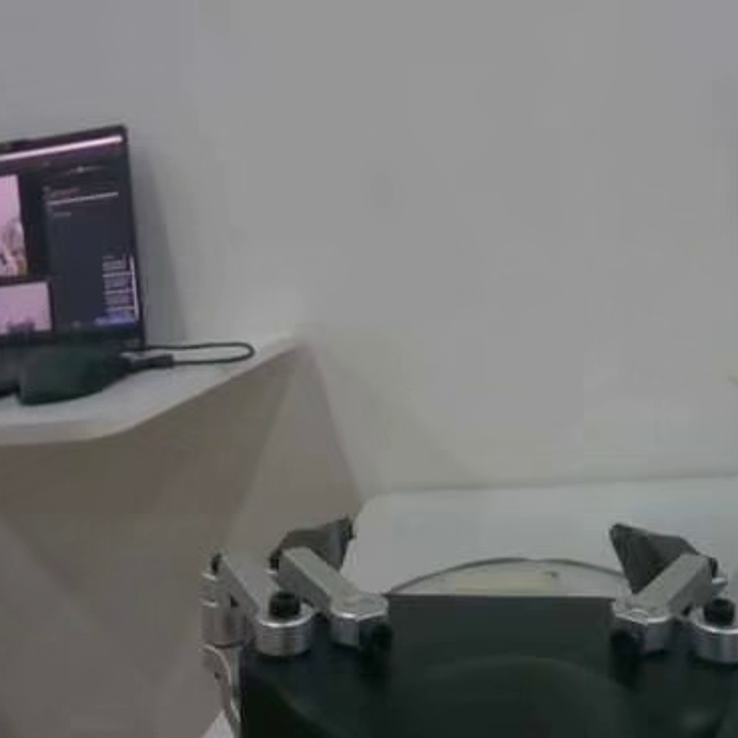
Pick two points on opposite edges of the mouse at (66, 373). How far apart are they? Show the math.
Actual span ≈ 9.2 cm
Edges: (18, 380), (129, 364)
Apparent span = √((129 - 18)² + (380 - 364)²) = 112 px
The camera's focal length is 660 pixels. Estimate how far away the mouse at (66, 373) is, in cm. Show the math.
Depth = focal length × actual span / apparent span = 660 × 9.2 / 112 = 54.2 cm
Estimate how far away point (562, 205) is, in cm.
71.2
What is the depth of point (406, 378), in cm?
78.1
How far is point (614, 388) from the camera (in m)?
0.736
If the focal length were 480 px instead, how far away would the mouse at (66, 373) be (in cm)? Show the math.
Depth = focal length × actual span / apparent span = 480 × 9.2 / 112 = 39.4 cm
